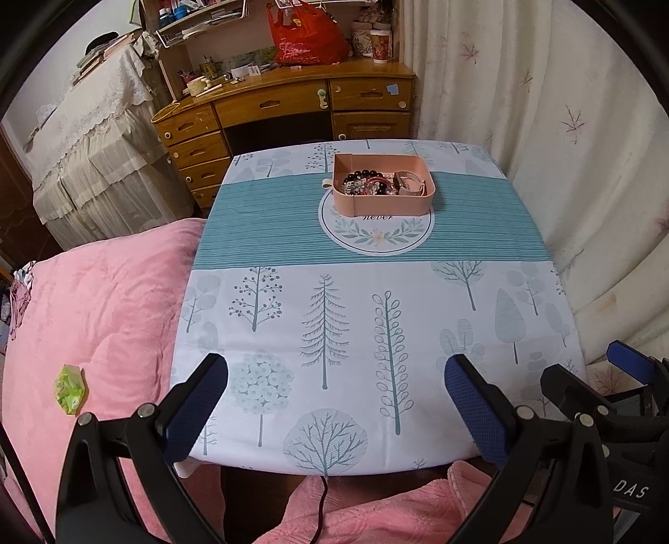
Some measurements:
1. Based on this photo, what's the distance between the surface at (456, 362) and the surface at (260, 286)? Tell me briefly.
Somewhere around 32.6 cm.
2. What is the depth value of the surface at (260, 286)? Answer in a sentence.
I'd say 37.9 cm.
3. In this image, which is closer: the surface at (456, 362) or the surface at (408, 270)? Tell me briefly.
Closer: the surface at (456, 362)
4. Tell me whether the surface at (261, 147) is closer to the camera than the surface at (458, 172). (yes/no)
No.
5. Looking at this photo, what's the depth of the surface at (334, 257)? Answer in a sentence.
Its depth is about 39.2 cm.
